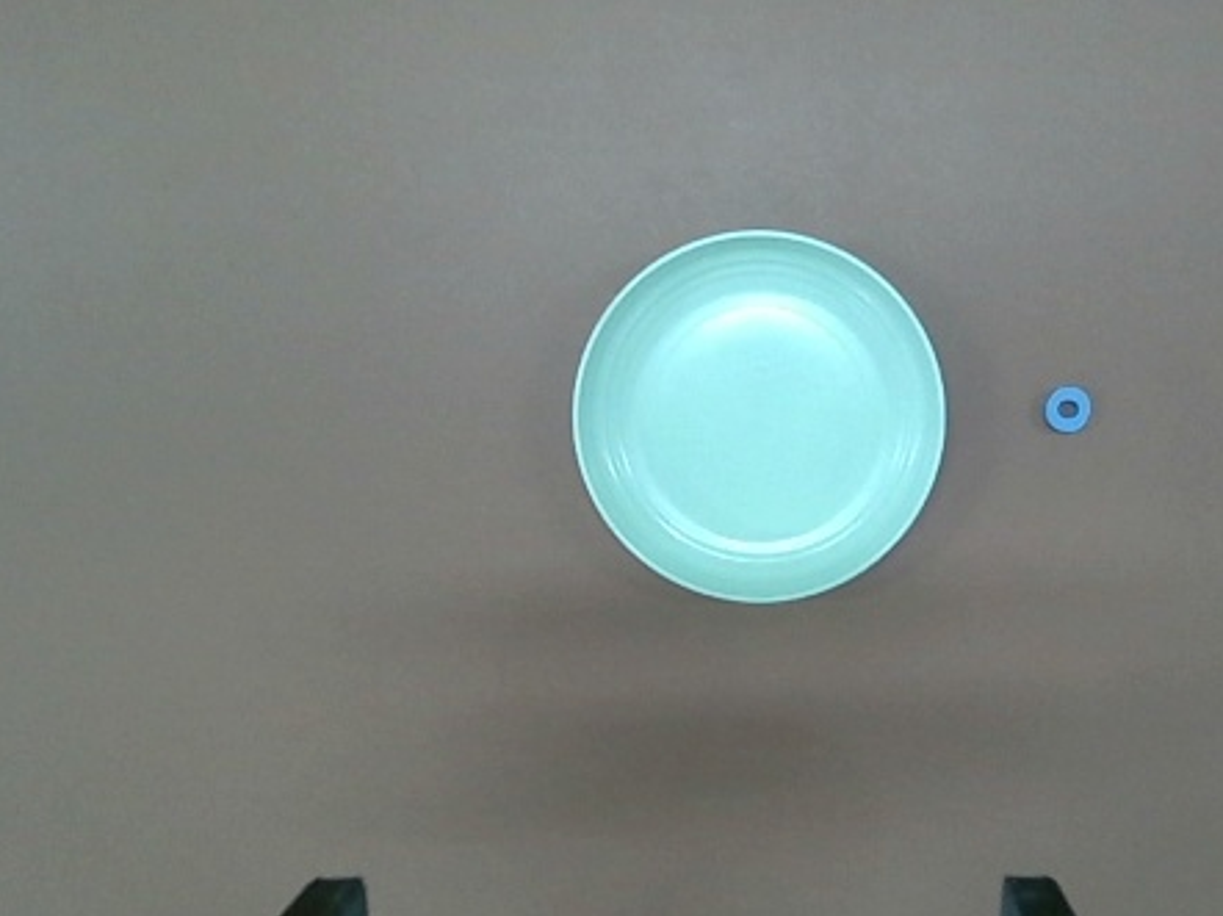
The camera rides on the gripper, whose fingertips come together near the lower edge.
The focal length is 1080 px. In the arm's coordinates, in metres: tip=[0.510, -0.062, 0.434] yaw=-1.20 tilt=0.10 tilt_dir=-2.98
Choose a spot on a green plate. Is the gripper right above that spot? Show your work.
Green plate: pixel (756, 386)
Where the gripper would land: (753, 464)
Error right in the image ≈ 0.003 m
Error up in the image ≈ 0.043 m
Image right, in the arm's axes = (cos(yaw), sin(yaw)) = (cos(-1.20), sin(-1.20)) = (0.362, -0.932)
Image up, in the arm's axes = (-sin(yaw), cos(yaw)) = (0.932, 0.362)
Move = error right * image right + error up * image up = 0.003 * (0.362, -0.932) + 0.043 * (0.932, 0.362) = (0.041, 0.013) m
New position = tip + move = (0.510, -0.062) + (0.041, 0.013) = (0.551, -0.049) m
Distance to move = sqrt(0.041^2 + 0.013^2) = 0.043 m
Lined up (within 0.02 m)? 0.043 >= 0.02, so no
